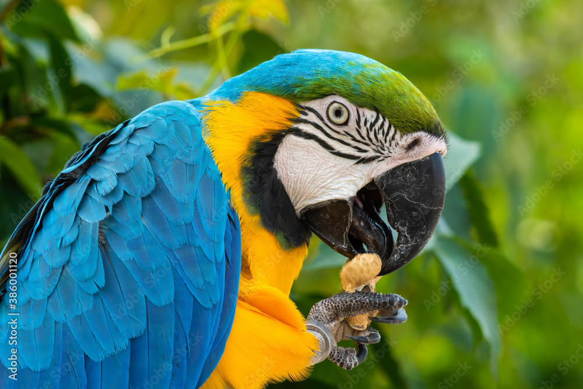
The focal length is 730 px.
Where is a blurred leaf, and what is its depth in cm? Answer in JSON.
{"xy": [473, 289], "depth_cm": 44.9}
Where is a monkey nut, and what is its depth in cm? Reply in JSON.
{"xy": [361, 282], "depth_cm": 38.8}
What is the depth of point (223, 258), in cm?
37.4
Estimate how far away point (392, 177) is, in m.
0.389
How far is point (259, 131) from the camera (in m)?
0.389
